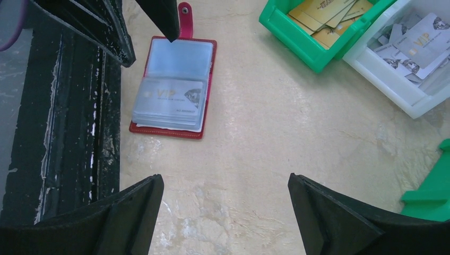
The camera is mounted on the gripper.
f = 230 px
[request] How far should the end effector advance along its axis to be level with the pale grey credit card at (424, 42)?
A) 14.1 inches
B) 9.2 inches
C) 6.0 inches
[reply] B
